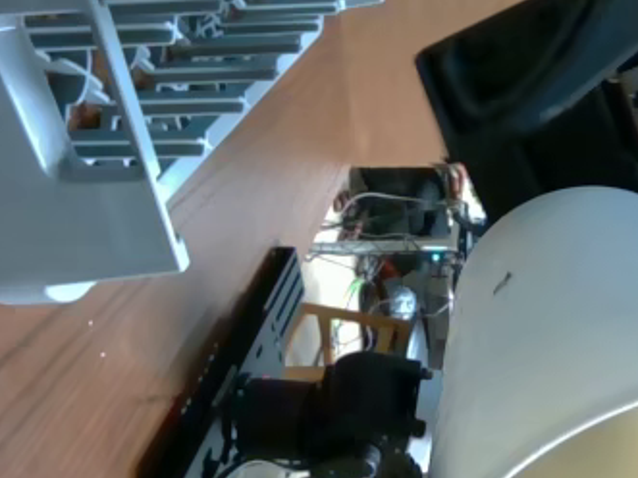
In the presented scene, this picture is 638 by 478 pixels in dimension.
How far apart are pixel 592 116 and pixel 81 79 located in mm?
214

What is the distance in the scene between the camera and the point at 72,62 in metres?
0.27

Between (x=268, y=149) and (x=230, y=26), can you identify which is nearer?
(x=230, y=26)

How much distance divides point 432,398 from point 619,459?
336 millimetres

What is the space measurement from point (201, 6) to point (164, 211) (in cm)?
11.8

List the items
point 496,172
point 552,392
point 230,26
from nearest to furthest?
point 552,392 → point 496,172 → point 230,26

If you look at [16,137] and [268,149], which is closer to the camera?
[16,137]

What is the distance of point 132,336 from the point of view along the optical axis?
0.42m

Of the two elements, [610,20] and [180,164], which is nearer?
[610,20]

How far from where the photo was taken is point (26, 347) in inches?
13.32

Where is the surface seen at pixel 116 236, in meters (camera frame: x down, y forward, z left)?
(-0.001, 0.275, 0.081)

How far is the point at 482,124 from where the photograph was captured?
12.5cm

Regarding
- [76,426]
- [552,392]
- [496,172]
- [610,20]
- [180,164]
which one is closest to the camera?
[552,392]

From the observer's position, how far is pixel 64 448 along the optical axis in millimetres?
364

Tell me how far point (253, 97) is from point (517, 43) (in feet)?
0.93

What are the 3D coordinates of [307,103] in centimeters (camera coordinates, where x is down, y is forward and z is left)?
(-16.2, 76.9, 1.0)

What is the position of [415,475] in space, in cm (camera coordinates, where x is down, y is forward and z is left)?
(3.2, 8.3, -1.3)

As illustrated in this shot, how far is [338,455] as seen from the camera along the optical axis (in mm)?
442

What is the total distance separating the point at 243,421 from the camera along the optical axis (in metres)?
0.48

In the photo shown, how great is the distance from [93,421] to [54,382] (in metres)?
0.04

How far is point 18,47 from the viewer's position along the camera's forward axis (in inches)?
9.70

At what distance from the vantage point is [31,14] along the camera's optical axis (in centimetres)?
23.2

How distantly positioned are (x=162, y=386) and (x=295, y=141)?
13.83 inches
